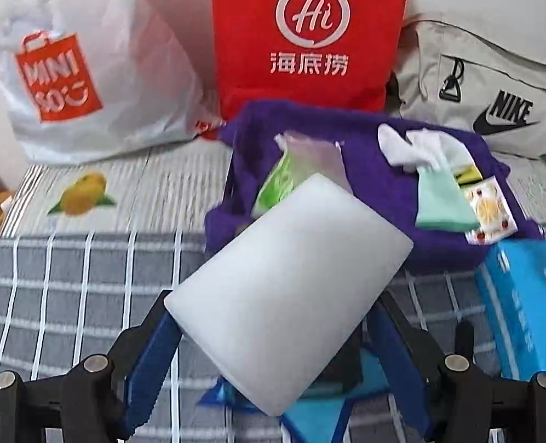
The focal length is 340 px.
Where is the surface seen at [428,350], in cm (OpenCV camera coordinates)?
(4.2, 3.5, 8.0)

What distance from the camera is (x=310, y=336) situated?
9.7cm

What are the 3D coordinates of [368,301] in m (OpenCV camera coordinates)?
(0.031, 0.027, 0.106)

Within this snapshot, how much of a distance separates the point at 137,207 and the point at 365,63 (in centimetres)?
32.0

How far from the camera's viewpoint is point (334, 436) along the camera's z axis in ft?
0.675

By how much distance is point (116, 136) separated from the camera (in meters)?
0.340

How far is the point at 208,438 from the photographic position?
19.9 cm

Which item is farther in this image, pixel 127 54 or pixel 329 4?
pixel 329 4

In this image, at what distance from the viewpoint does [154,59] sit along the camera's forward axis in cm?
30.4

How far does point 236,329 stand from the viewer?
95mm

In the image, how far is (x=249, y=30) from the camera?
34.3cm

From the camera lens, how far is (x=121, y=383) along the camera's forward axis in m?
0.069

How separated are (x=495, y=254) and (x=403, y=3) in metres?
0.299

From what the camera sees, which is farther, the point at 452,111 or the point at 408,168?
the point at 452,111

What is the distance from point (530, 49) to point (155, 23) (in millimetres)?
551

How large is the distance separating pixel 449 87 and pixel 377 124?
0.124m

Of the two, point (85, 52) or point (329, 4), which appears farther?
point (329, 4)

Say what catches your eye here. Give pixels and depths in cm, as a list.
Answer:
- checked bedspread (51, 301): 25.1 cm
- purple towel (380, 180): 37.4 cm
- mint packet (440, 202): 31.8 cm
- white cloth (413, 147): 32.5 cm
- blue tissue pack (539, 312): 20.9 cm
- white foam block (289, 295): 10.2 cm
